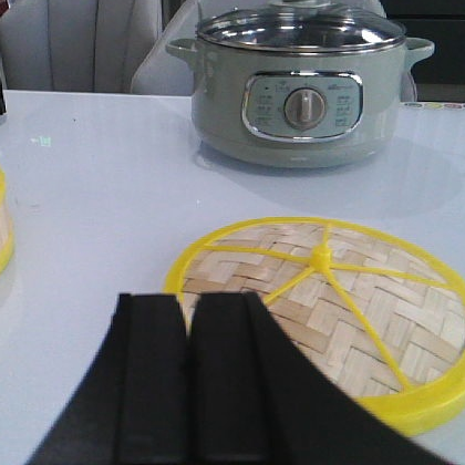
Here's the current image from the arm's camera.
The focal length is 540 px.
- With the gripper opened to 60 cm, will the electric pot fit between the fingers?
- yes
- the depth at the electric pot?
- 54.1 cm
